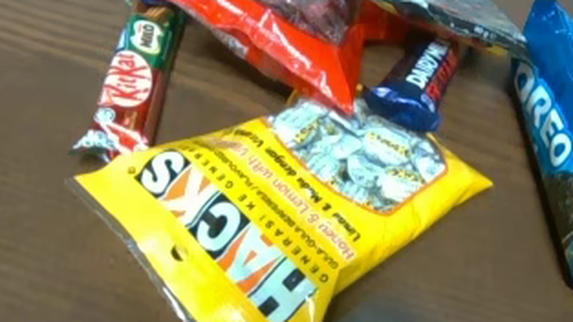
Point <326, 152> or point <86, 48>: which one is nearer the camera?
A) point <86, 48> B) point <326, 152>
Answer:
B
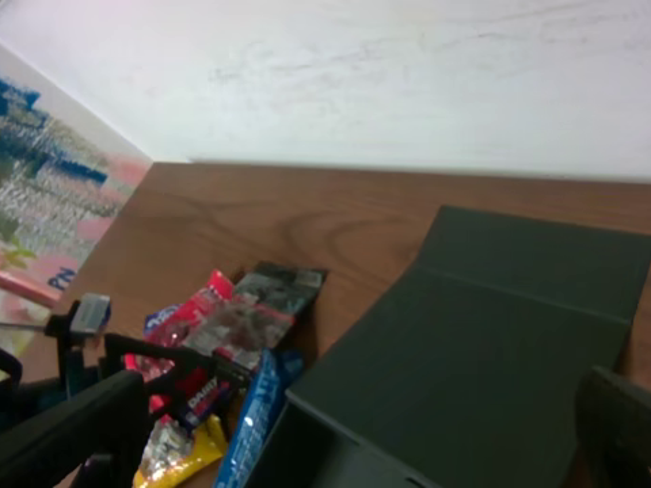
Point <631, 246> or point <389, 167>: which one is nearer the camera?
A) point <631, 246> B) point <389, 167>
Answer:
A
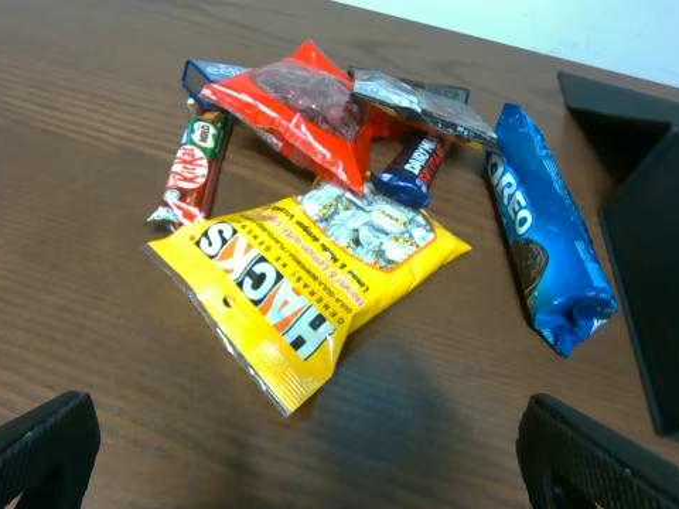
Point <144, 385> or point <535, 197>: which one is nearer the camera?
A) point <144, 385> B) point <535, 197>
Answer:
A
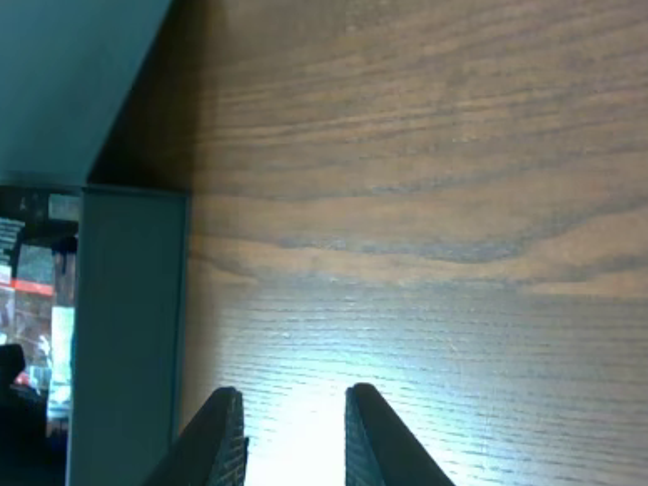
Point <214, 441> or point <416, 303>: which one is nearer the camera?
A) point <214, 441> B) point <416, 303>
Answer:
A
